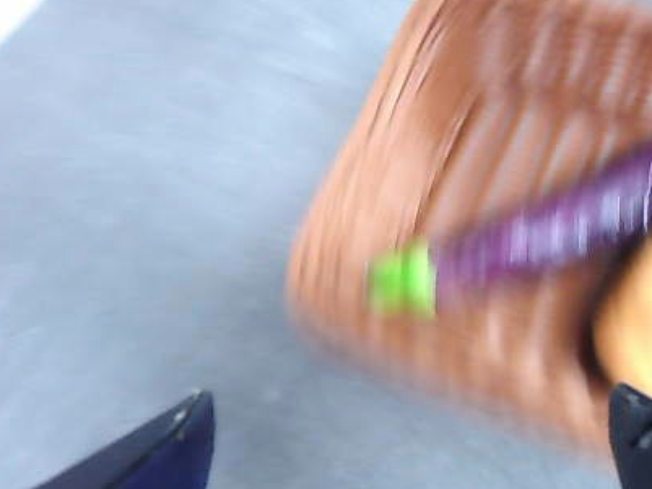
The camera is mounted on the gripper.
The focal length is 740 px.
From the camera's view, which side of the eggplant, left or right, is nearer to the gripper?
left
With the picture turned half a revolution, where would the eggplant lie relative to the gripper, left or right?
left
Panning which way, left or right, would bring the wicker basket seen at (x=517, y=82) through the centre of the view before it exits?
right
